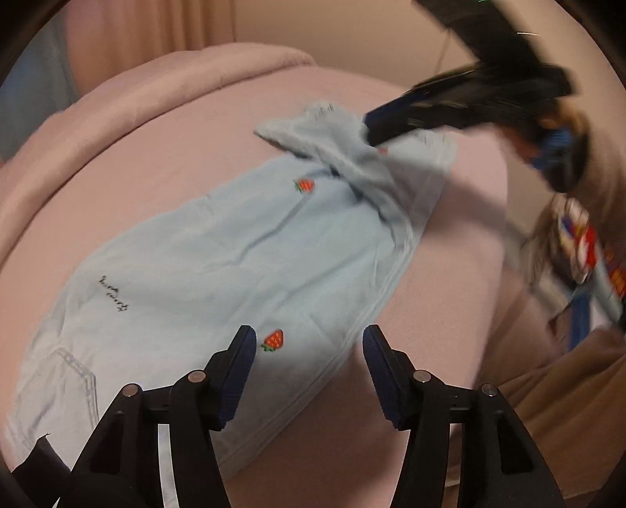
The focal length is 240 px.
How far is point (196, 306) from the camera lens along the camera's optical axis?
14.7 centimetres

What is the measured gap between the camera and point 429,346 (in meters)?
0.159

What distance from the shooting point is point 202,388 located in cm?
6.5

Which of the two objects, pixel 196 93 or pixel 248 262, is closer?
pixel 248 262

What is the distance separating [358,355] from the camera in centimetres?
14.9

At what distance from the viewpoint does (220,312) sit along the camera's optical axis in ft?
0.483

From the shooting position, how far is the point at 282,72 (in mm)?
481

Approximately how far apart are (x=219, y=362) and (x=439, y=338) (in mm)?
156

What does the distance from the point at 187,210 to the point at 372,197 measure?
0.167 meters

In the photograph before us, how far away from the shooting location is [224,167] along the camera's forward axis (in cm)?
23.9

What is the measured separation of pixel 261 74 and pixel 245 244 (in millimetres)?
573

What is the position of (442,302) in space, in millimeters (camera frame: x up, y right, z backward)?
(-28, 107, -178)

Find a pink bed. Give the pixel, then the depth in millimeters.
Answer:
[129,164], 249 millimeters

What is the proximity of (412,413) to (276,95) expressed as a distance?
496 mm

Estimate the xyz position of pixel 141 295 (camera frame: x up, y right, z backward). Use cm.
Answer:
(-2.0, -12.6, -14.5)

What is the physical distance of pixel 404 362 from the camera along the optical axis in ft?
0.278

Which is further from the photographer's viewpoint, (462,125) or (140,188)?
(140,188)

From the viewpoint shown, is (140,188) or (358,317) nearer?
(358,317)

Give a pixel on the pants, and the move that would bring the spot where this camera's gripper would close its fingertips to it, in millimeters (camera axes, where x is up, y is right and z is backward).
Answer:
[242,250], offset (48, -51, -42)
